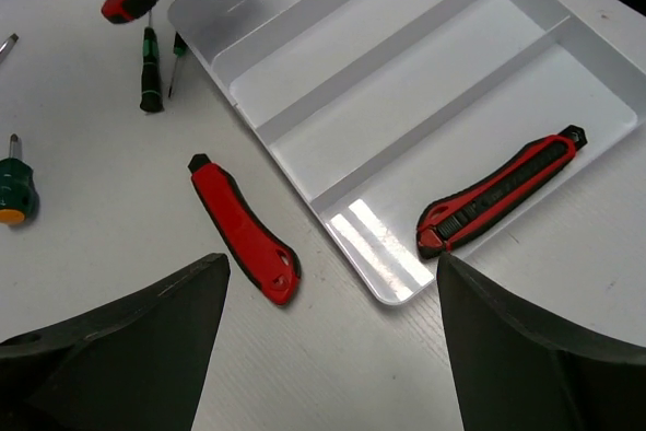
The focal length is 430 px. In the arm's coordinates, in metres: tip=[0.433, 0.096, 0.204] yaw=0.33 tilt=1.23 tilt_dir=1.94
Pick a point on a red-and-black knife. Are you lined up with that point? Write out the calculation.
Red-and-black knife: pixel (453, 221)
Where the gripper would land, going straight down: (369, 322)
Gap right in the picture ≈ 0.064 m
Gap up in the picture ≈ 0.070 m
Picture right, in the arm's axes = (cos(yaw), sin(yaw)) = (cos(0.33), sin(0.33)) = (0.946, 0.324)
Picture up, in the arm's axes = (-sin(yaw), cos(yaw)) = (-0.324, 0.946)
Move = gap right × picture right + gap up × picture up = 0.064 × (0.946, 0.324) + 0.070 × (-0.324, 0.946) = (0.038, 0.087) m
Target = tip + move = (0.433, 0.096) + (0.038, 0.087) = (0.471, 0.183) m
Distance to move = √(0.038² + 0.087²) = 0.095 m
Lined up (within 0.02 m)? 0.095 ≥ 0.02, so no
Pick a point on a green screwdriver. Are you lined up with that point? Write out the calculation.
Green screwdriver: pixel (18, 194)
Where the gripper would land, going straight down: (369, 322)
Gap right in the picture ≈ -0.309 m
Gap up in the picture ≈ 0.107 m
Picture right, in the arm's axes = (cos(yaw), sin(yaw)) = (cos(0.33), sin(0.33)) = (0.946, 0.324)
Picture up, in the arm's axes = (-sin(yaw), cos(yaw)) = (-0.324, 0.946)
Move = gap right × picture right + gap up × picture up = -0.309 × (0.946, 0.324) + 0.107 × (-0.324, 0.946) = (-0.327, 0.001) m
Target = tip + move = (0.433, 0.096) + (-0.327, 0.001) = (0.106, 0.097) m
Distance to move = √((-0.327)² + 0.001²) = 0.327 m
Lined up (within 0.02 m)? 0.327 ≥ 0.02, so no
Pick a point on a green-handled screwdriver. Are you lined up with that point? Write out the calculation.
Green-handled screwdriver: pixel (151, 85)
Where the gripper would land, going straight down: (369, 322)
Gap right in the picture ≈ -0.204 m
Gap up in the picture ≈ 0.216 m
Picture right, in the arm's axes = (cos(yaw), sin(yaw)) = (cos(0.33), sin(0.33)) = (0.946, 0.324)
Picture up, in the arm's axes = (-sin(yaw), cos(yaw)) = (-0.324, 0.946)
Move = gap right × picture right + gap up × picture up = -0.204 × (0.946, 0.324) + 0.216 × (-0.324, 0.946) = (-0.263, 0.138) m
Target = tip + move = (0.433, 0.096) + (-0.263, 0.138) = (0.170, 0.234) m
Distance to move = √((-0.263)² + 0.138²) = 0.297 m
Lined up (within 0.02 m)? 0.297 ≥ 0.02, so no
